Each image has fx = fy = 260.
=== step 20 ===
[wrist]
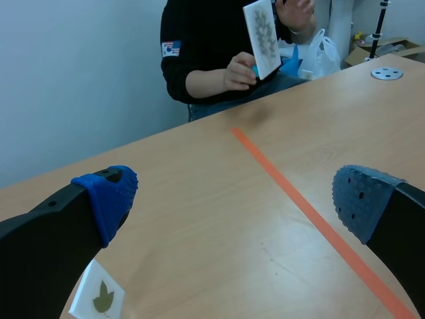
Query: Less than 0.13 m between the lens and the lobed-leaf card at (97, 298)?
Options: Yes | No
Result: No
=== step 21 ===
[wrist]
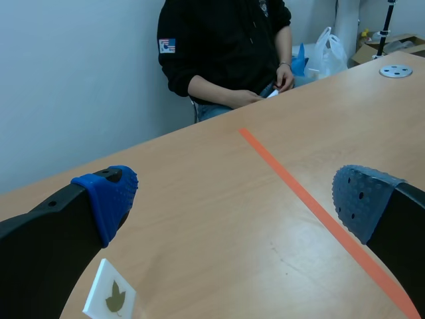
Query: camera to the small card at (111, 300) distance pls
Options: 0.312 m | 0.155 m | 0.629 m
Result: 0.312 m
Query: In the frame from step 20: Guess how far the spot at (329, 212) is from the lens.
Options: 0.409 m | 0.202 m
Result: 0.409 m
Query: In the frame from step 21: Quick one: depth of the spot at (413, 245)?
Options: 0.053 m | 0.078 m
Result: 0.078 m
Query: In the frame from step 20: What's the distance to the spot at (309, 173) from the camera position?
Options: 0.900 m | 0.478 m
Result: 0.478 m
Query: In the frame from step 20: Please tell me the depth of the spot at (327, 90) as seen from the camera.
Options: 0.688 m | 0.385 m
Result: 0.688 m
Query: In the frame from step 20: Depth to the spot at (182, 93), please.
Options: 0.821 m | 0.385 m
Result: 0.821 m
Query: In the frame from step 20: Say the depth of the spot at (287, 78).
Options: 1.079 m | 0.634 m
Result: 1.079 m
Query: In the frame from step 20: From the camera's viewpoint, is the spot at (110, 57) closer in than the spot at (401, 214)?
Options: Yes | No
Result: No
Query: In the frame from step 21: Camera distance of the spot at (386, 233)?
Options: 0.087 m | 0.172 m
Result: 0.087 m
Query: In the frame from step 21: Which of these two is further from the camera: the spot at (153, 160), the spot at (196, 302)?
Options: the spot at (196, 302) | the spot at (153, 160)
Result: the spot at (153, 160)
